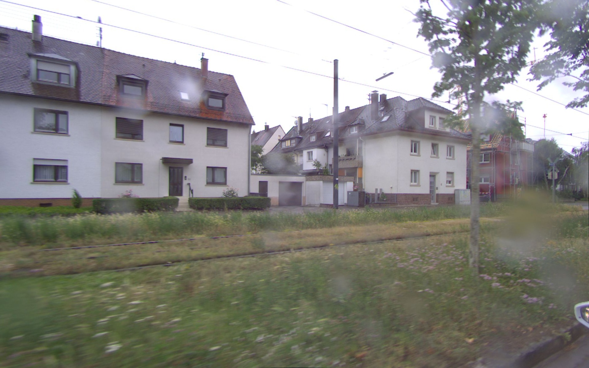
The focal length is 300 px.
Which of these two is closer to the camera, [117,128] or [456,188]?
[117,128]

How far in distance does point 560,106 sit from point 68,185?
22.7 meters

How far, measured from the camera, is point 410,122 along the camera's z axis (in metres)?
29.5

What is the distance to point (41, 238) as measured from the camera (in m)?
8.02

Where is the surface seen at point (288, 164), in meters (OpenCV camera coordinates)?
(-0.84, -2.15, 30.92)

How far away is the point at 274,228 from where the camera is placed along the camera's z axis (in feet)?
35.9

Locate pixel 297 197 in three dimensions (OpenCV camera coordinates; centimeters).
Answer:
(4, 95, 2720)

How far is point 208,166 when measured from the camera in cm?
2250

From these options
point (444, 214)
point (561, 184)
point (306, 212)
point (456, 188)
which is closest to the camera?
point (306, 212)

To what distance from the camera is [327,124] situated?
4129 centimetres

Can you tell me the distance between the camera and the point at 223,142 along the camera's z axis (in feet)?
75.5

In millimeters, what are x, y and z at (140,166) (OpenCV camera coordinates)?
(-10340, -1232, 20020)

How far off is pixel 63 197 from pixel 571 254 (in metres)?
22.5

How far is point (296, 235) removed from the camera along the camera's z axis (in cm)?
917

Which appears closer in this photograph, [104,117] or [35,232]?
[35,232]

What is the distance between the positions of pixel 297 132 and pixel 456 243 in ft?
138

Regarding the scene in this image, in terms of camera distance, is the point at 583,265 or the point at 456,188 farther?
the point at 456,188

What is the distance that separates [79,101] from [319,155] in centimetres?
2466

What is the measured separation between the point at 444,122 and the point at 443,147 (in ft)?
8.32

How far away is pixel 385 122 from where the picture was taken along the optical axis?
28986mm

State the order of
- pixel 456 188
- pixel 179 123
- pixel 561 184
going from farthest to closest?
pixel 561 184 > pixel 456 188 > pixel 179 123

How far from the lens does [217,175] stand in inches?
908

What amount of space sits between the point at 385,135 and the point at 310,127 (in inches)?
704
